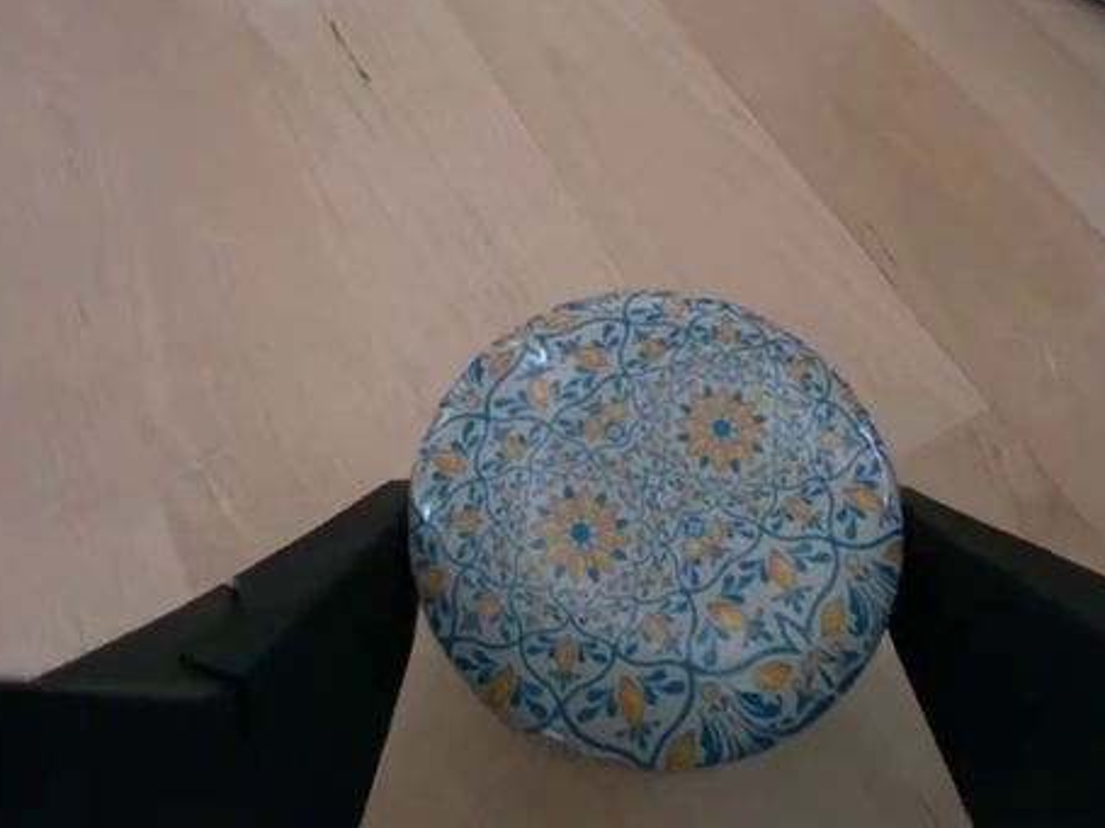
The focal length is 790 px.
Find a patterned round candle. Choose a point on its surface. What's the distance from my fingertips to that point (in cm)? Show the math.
Where the fingertips would meet: at (657, 520), depth ≈ 10.9 cm
Patterned round candle: at (659, 520), depth ≈ 9.6 cm
Ahead = object depth − fingertip depth = 9.6 − 10.9 = -1.3 cm
Right of the fingertips ≈ -0.1 cm
Down from the fingertips ≈ -0.2 cm
Distance = √(ahead² + right² + down²) = √((-1.3)² + (-0.1)² + (-0.2)²) = 1.3 cm
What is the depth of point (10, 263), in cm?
15.8
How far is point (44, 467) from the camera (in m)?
0.14
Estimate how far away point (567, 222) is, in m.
0.16
